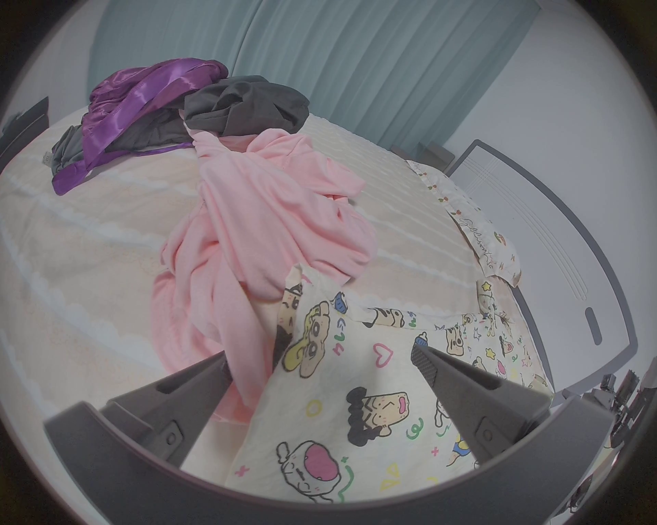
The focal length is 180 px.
Is the point at (447, 318) further back in the scene than the point at (368, 385)? yes
Check whether the distance from the camera to the point at (227, 116) is below 40 cm. yes
How far off is the point at (185, 357) from whoever took this picture? 7.6 cm
Work out how far the point at (434, 352) is from the camera's viewpoint. 7.3 cm
Not the pixel distance, the real one: how far is the point at (434, 352) from the point at (294, 338)? 6.8 cm
